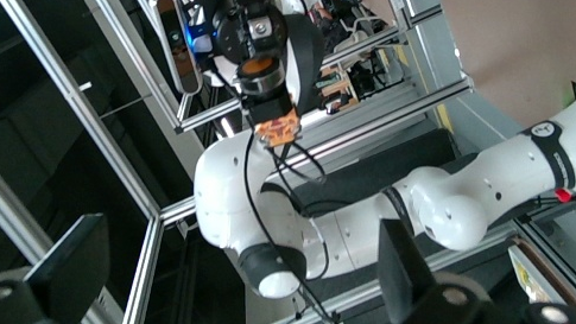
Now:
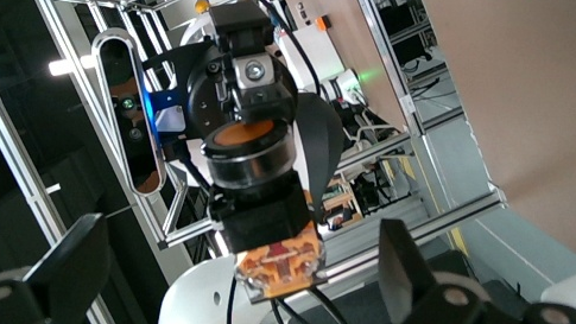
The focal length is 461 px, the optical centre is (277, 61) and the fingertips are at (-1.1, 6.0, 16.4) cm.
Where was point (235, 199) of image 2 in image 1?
[254, 99]
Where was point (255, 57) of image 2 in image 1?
[261, 19]
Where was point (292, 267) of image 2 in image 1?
[284, 131]
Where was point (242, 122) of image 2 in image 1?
[255, 59]
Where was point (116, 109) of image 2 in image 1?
[169, 41]
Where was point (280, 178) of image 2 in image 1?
[277, 88]
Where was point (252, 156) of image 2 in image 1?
[262, 78]
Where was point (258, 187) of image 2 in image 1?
[265, 93]
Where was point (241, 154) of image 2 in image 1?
[256, 77]
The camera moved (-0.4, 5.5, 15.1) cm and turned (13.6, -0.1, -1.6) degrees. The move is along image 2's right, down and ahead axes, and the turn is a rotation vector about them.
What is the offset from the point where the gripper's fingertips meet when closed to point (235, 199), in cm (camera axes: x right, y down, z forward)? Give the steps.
Same point in image 1: (254, 99)
Lens distortion: small, but the shift is too small to rely on once the turn is undone
Estimated depth ≈ 18.5 cm
Right of the camera = (x - centre x) * depth / focal length = (235 - 277) * 18.5 / 461 = -1.7 cm
Down from the camera = (y - centre y) * depth / focal length = (199 - 61) * 18.5 / 461 = 5.5 cm
From the fingertips = (right, down, depth) - fingertips = (-1.7, 5.5, 18.5) - (-1.1, 6.0, 16.4) = (-0.6, -0.5, 2.1) cm
Between the fingers? no
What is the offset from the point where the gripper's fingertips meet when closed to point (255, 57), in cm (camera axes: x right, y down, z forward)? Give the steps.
Same point in image 1: (261, 19)
Lens distortion: small
Corrected for the turn = (261, 19) rotated by (-13.6, 0.1, 1.6) degrees = (261, 129)
Shift in y = 129 - 57 = 72 px
Pixels from centre = 129 - 61 = 68 px
Depth = (focal length * move down - pixels from centre * move ahead) / shift = (461 * 5.5 - 68 * 15.1) / 72 = (2535.5 - 1026.8) / 72 = 1508.7 / 72 = 21.0 cm
Right of the camera = (x - centre x) * depth / focal length = (255 - 277) * 21.0 / 461 = -1.0 cm
Down from the camera = (y - centre y) * depth / focal length = (57 - 61) * 21.0 / 461 = -0.2 cm
From the fingertips = (right, down, depth) - fingertips = (-1.0, -0.2, 21.0) - (-1.1, 6.0, 16.4) = (0.1, -6.2, 4.6) cm
Between the fingers? no
